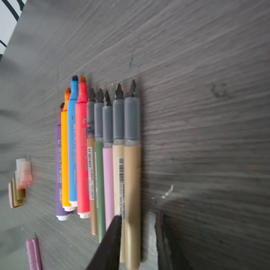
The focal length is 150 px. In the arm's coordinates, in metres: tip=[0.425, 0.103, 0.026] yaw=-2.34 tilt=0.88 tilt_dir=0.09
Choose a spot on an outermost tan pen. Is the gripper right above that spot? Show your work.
Outermost tan pen: at (132, 175)
Going straight down, the gripper lands at: (149, 216)
Gap right in the picture: about -0.008 m
Gap up in the picture: about 0.026 m
Picture right, in the arm's axes = (cos(yaw), sin(yaw)) = (cos(-2.34), sin(-2.34)) = (-0.696, -0.718)
Picture up, in the arm's axes = (-sin(yaw), cos(yaw)) = (0.718, -0.696)
Move = gap right * picture right + gap up * picture up = -0.008 * (-0.696, -0.718) + 0.026 * (0.718, -0.696) = (0.024, -0.012) m
New position = tip + move = (0.425, 0.103) + (0.024, -0.012) = (0.449, 0.091) m
Length of the move = sqrt(0.024^2 + (-0.012)^2) = 0.027 m
Lined up (within 0.02 m)? 0.027 >= 0.02, so no
